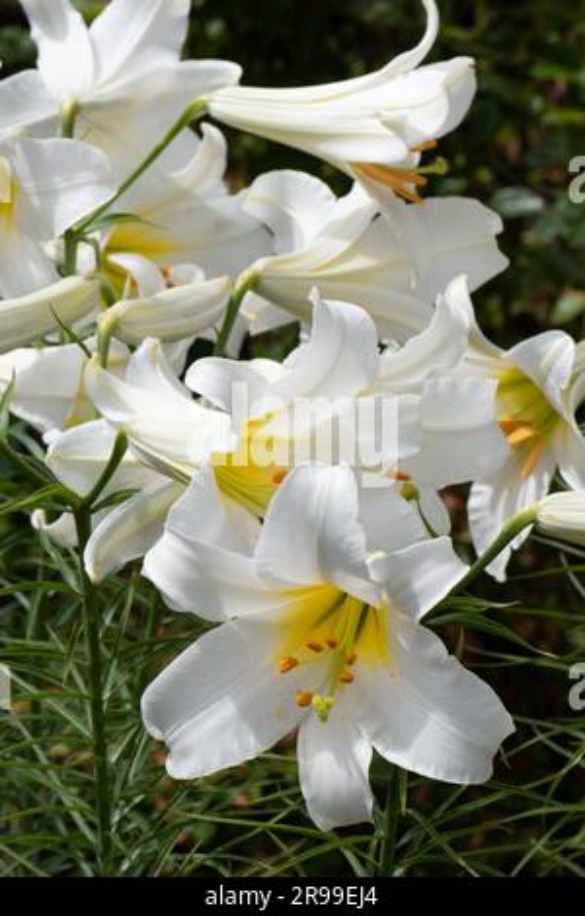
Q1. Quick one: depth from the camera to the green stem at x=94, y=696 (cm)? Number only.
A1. 109.3

